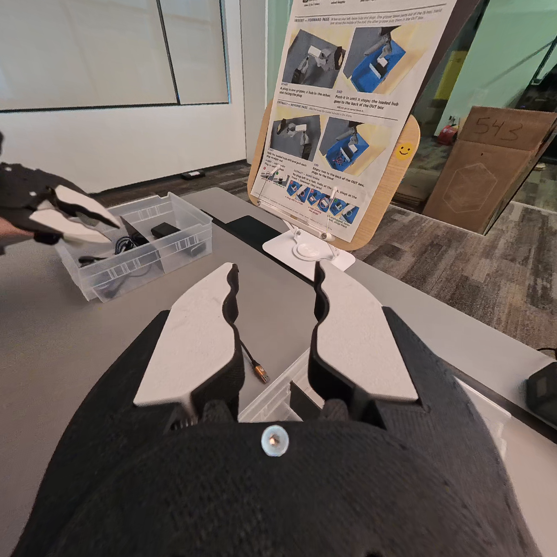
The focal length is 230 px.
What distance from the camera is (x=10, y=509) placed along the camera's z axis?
0.849ft

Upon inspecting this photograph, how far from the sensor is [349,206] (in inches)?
16.97

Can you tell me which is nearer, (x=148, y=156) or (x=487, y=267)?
(x=487, y=267)

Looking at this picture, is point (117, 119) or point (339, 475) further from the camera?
point (117, 119)

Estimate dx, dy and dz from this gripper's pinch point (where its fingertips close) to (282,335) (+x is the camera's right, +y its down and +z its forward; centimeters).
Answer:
(1.0, 11.6, 30.1)

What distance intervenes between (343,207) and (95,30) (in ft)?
9.905

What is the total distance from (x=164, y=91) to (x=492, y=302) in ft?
11.725

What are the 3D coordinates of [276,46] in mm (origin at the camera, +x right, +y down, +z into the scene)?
(-26, -2742, 2766)

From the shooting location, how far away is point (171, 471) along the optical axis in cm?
4.6

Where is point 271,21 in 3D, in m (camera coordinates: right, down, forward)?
(-0.080, -2.892, 2.625)

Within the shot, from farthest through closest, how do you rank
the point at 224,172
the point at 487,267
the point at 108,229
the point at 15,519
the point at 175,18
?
the point at 224,172
the point at 175,18
the point at 487,267
the point at 108,229
the point at 15,519

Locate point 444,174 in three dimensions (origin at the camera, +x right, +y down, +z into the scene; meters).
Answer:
(1.568, -0.986, 2.210)

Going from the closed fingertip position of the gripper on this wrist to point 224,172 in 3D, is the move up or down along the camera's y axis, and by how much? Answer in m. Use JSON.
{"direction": "up", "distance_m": 1.487}

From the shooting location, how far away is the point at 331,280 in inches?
4.30

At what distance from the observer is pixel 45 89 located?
6.350 ft

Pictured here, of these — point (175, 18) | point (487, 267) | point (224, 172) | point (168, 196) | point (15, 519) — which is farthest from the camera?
point (224, 172)

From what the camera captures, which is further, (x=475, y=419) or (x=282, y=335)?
(x=282, y=335)

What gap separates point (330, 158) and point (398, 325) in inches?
17.08

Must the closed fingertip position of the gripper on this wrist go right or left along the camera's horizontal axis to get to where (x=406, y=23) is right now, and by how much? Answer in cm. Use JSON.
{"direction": "right", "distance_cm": 17.8}

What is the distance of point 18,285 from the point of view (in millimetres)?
508

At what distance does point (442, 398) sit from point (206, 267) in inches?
22.53

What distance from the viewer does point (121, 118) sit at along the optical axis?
7.685 feet

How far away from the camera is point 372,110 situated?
376mm

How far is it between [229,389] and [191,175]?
337.2 centimetres

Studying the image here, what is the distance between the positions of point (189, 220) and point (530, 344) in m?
1.873

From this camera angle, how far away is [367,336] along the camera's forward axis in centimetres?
8.0

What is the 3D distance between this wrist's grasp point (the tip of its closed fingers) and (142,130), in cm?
319.2
